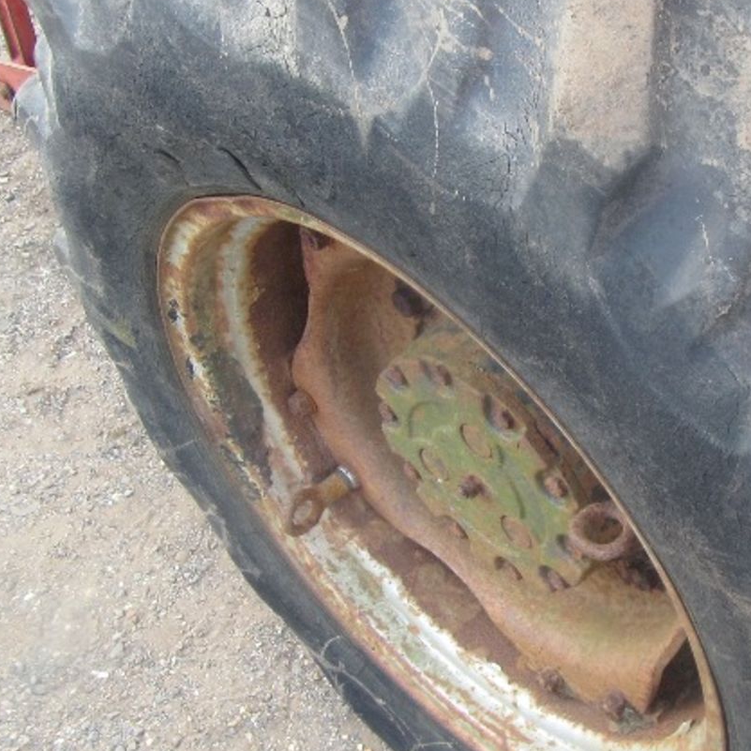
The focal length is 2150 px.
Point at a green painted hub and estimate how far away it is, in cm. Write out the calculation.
Pixel: (484, 457)
Endpoints: (406, 347), (575, 584)
Span in the image = √((575 − 406)² + (584 − 347)²) = 291 px
Actual span ≈ 23.6 cm
Distance from the camera = focal length × actual span ÷ span in the image = 2150 × 23.6 ÷ 291 = 174.4 cm
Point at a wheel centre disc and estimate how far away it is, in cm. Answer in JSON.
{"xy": [440, 516], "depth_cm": 191.0}
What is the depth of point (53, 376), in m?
2.458
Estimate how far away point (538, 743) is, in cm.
184.5
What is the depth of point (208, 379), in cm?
184.7
